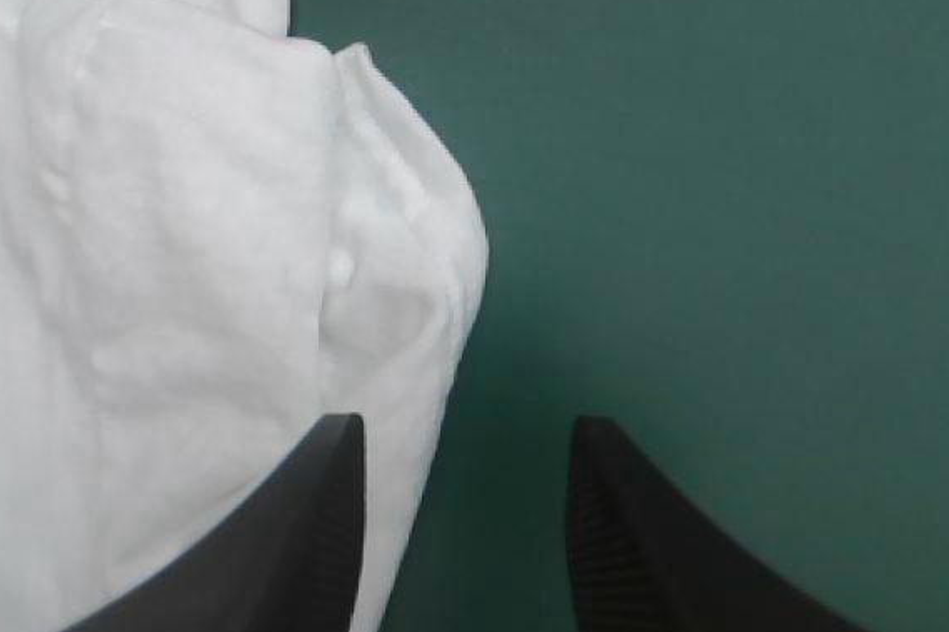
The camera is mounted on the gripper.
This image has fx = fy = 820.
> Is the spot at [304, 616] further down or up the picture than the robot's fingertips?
In the picture, the spot at [304, 616] appears further down.
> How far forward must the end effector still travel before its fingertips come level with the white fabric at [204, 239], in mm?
About 96 mm, forward only.
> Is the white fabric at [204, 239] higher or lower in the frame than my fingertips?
The white fabric at [204, 239] is higher in the frame.
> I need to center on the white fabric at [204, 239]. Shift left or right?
It's left for the white fabric at [204, 239].
